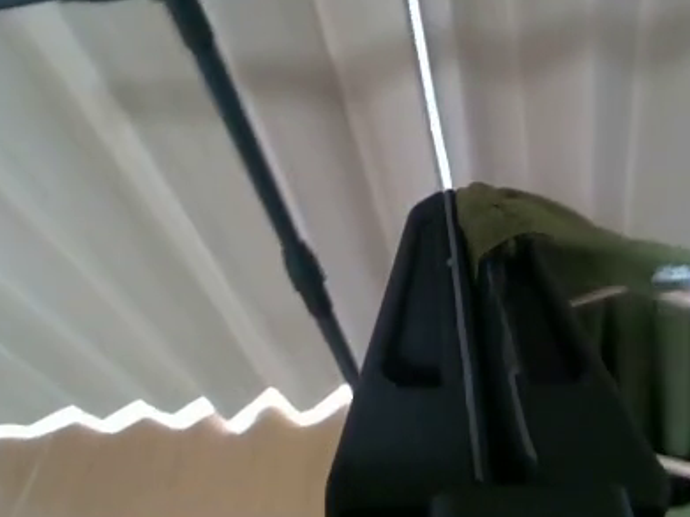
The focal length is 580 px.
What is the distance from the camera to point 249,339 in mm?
1156

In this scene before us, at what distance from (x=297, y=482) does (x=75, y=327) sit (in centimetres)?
53.1

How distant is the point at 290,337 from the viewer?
113.3 cm

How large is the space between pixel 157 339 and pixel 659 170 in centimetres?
93.5

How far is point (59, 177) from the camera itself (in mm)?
874

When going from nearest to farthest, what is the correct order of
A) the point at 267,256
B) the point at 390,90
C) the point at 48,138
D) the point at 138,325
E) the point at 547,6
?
the point at 547,6, the point at 390,90, the point at 48,138, the point at 267,256, the point at 138,325

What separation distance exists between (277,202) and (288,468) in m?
0.91

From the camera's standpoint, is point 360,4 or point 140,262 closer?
point 360,4

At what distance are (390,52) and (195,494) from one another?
3.362 ft

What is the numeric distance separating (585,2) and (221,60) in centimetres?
41.0

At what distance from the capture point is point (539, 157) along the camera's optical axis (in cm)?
76.1

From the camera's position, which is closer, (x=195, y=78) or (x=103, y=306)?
(x=195, y=78)

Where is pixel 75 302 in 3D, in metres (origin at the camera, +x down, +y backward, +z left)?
(0.078, -1.101, 0.479)

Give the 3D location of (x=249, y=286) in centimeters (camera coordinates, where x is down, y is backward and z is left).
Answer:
(4.8, -102.5, 16.1)

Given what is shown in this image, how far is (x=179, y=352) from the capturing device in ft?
3.92

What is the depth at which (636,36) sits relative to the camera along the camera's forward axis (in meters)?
0.62

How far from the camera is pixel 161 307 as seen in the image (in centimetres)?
109.7

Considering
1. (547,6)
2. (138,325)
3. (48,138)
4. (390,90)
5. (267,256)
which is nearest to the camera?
(547,6)

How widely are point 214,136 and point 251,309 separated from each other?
15.34 inches

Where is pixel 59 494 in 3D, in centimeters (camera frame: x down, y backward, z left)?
(52.1, -137.0, 62.3)

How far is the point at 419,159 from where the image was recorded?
76.5 centimetres

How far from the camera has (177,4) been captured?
36.3cm

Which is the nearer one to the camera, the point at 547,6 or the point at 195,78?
the point at 547,6
